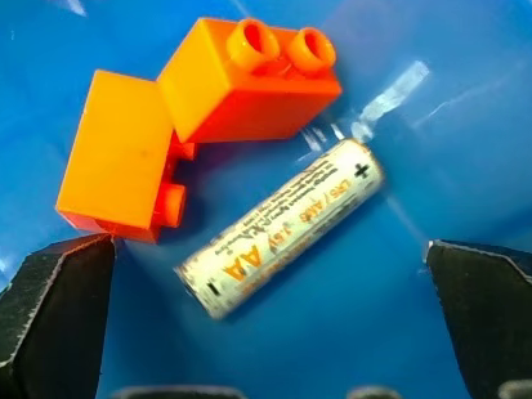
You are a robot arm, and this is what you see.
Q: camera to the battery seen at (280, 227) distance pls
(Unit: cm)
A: 10.1
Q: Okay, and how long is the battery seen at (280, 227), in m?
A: 0.046
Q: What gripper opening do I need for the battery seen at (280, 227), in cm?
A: 1.3
